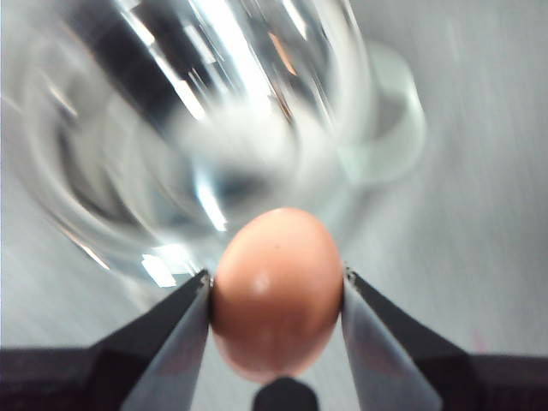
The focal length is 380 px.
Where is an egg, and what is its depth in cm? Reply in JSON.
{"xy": [276, 294], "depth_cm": 10.5}
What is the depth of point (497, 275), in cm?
30.9
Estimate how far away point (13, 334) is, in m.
0.361
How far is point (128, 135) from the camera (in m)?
0.337
